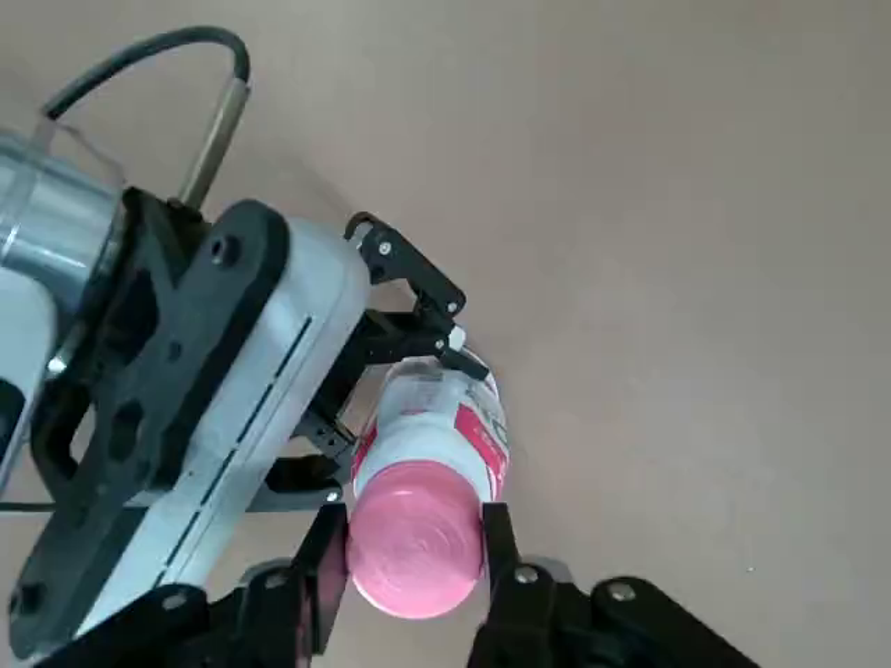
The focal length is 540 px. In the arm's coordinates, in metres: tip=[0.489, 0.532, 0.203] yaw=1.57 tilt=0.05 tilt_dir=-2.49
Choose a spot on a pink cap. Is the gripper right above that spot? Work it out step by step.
Pink cap: at (412, 536)
Where the gripper would land: (417, 525)
Offset right in the image ≈ 0.000 m
Offset up in the image ≈ 0.002 m
Image right, in the arm's axes = (cos(yaw), sin(yaw)) = (cos(1.57), sin(1.57)) = (0.001, 1.000)
Image up, in the arm's axes = (-sin(yaw), cos(yaw)) = (-1.000, 0.001)
Move = offset right × image right + offset up × image up = 0.000 × (0.001, 1.000) + 0.002 × (-1.000, 0.001) = (-0.002, 0.000) m
Goal = tip + move = (0.489, 0.532) + (-0.002, 0.000) = (0.487, 0.532) m
Distance to move = √((-0.002)² + 0.000²) = 0.002 m
Lined up (within 0.02 m)? 0.002 < 0.02, so yes
